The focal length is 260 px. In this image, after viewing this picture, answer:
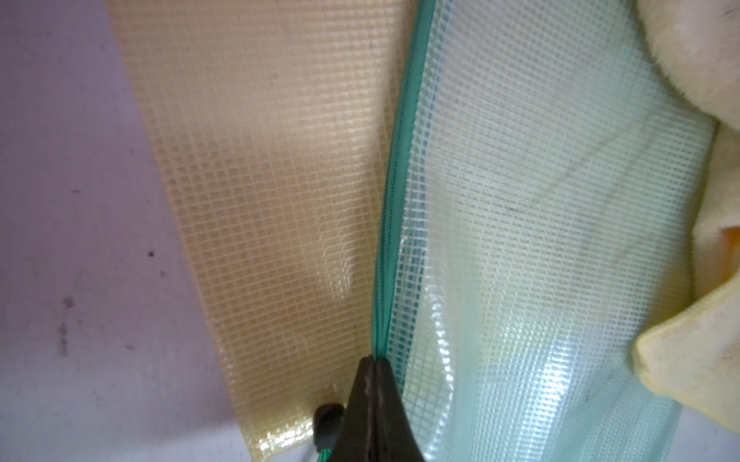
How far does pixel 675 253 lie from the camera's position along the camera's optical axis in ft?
0.387

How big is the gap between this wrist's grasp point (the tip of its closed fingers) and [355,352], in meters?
0.009

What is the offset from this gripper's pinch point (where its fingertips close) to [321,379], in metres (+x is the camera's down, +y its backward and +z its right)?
(0.004, -0.004, -0.018)

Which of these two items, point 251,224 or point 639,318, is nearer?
point 251,224

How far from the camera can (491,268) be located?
95 millimetres

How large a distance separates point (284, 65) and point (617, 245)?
0.142 metres

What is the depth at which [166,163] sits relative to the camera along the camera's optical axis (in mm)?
75

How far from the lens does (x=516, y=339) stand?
10.2cm

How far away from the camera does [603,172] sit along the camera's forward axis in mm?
100

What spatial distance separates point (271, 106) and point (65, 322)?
0.280 feet

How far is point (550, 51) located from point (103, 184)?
0.143 meters

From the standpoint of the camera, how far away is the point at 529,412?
111 mm

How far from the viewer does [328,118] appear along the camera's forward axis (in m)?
0.081

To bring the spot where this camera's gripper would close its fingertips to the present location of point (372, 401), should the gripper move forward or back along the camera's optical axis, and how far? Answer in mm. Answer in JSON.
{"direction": "back", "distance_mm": 23}

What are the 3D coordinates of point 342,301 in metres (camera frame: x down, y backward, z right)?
(0.025, -0.095, -0.010)

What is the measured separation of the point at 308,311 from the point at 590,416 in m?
0.139

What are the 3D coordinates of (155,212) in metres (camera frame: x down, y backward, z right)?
(-0.004, -0.077, -0.063)

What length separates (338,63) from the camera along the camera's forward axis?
0.078 m

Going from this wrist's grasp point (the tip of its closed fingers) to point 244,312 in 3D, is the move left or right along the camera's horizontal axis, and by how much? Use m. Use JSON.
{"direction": "left", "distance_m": 0.042}

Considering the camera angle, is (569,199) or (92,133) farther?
(569,199)

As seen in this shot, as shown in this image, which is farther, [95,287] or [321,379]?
[321,379]

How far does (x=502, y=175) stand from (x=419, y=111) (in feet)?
0.117

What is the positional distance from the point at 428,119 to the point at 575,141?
57 millimetres

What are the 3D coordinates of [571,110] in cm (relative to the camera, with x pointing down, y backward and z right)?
(-3.9, -9.2, 7.2)

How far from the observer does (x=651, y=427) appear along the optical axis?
13.5 cm
